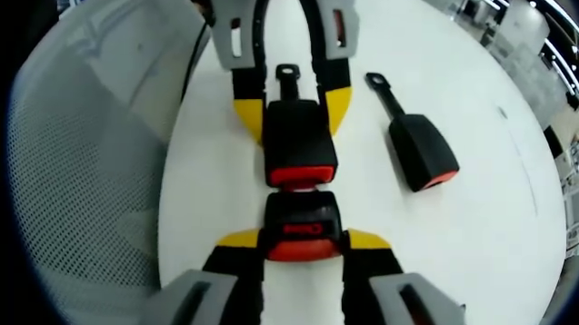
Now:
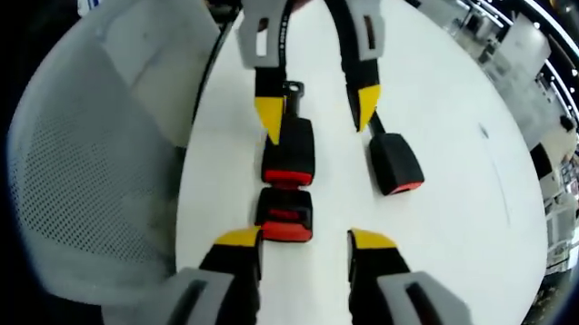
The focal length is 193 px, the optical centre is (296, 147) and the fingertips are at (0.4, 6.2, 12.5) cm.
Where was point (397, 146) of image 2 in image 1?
[422, 129]
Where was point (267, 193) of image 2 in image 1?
[275, 201]
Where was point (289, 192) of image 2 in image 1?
[304, 195]
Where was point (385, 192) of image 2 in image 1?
[416, 188]
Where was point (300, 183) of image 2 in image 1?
[318, 181]
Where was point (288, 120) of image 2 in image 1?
[285, 107]
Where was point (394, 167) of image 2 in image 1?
[423, 155]
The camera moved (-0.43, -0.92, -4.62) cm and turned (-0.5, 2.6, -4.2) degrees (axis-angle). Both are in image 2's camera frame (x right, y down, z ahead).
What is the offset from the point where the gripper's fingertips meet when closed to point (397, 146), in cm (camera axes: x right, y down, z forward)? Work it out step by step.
Same point in image 1: (422, 129)
Lens distortion: too large to triangulate
Depth by eye ≈ 20.3 cm
Right of the camera ≈ 11.7 cm
Down from the camera ≈ -0.1 cm
From the fingertips = (right, down, depth) - fingertips = (11.7, -0.1, 20.3) - (0.4, 6.2, 12.5) = (11.3, -6.3, 7.8) cm
If I closed now, would that point be between the fingertips? no
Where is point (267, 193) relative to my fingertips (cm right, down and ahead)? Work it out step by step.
Same point in image 1: (275, 201)
Lens distortion: small
Without the rotation = (275, 201) rotated by (0.5, -2.6, 4.2) degrees = (262, 198)
Shift in x = 262 - 267 = -5 px, too small to triangulate
Depth by eye ≈ 16.1 cm
Right of the camera ≈ -2.5 cm
Down from the camera ≈ 4.0 cm
From the fingertips = (right, down, depth) - fingertips = (-2.5, 4.0, 16.1) - (0.4, 6.2, 12.5) = (-2.9, -2.2, 3.6) cm
If I closed now, would that point be between the fingertips? no
